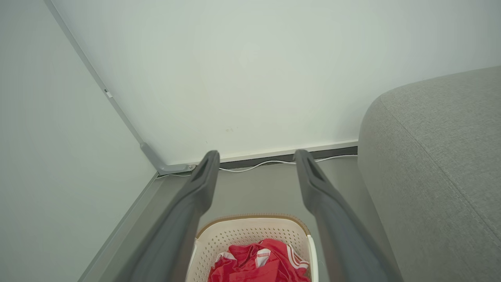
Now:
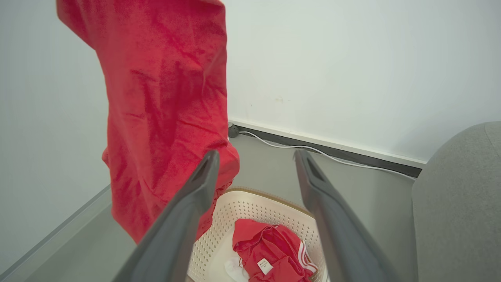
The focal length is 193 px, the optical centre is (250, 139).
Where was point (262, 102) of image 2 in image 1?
[215, 136]
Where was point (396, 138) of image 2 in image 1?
[331, 128]
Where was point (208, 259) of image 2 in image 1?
out of view
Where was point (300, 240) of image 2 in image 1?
[286, 245]
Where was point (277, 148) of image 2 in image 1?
[243, 172]
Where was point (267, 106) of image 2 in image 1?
[221, 138]
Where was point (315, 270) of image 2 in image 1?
[307, 265]
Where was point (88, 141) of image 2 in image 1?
[50, 232]
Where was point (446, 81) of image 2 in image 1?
[345, 74]
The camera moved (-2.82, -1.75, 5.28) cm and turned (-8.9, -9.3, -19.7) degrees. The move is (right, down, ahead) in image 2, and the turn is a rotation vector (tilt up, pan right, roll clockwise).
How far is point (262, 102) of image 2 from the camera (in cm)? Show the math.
In image 1: (215, 136)
Lens distortion: small
Without the rotation = (215, 136) rotated by (8.9, 9.3, 19.7) degrees = (254, 100)
Disparity in x = 254 - 262 = -8 px, too small to triangulate
Estimated depth ~ 71.6 cm
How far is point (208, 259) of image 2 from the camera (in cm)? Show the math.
In image 1: out of view, so can't triangulate
Estimated depth ~ 44.9 cm
